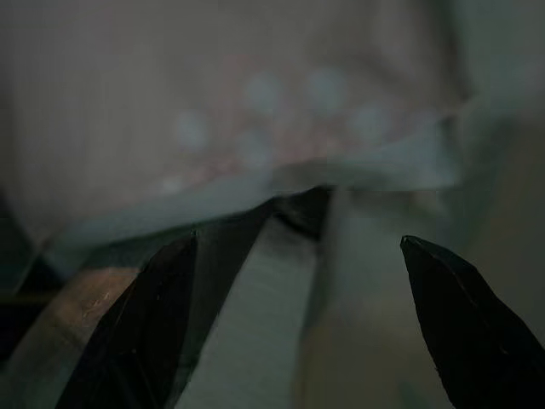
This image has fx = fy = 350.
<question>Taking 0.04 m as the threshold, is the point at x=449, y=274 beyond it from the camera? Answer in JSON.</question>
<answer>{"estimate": true}</answer>
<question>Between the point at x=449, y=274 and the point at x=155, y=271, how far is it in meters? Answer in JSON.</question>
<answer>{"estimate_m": 0.073}</answer>
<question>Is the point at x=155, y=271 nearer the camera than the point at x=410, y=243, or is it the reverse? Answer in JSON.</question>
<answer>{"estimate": "point at x=155, y=271"}</answer>
